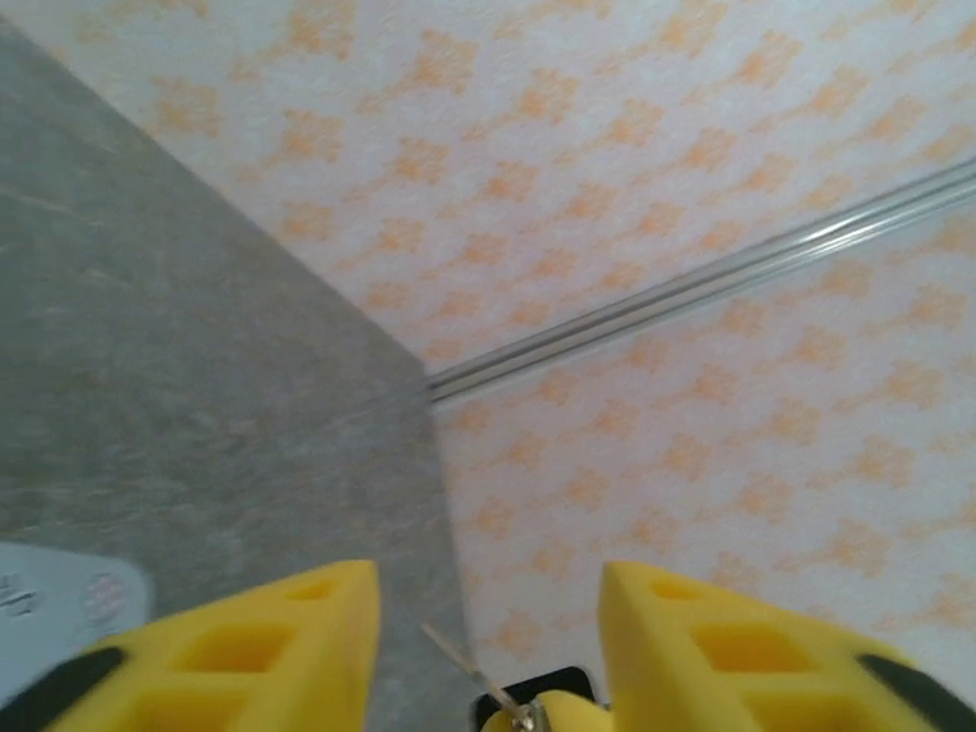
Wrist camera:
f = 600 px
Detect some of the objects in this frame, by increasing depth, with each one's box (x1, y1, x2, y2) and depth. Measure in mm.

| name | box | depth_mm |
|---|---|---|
| black object | [471, 666, 596, 732] | 191 |
| white plastic device | [0, 543, 152, 706] | 203 |

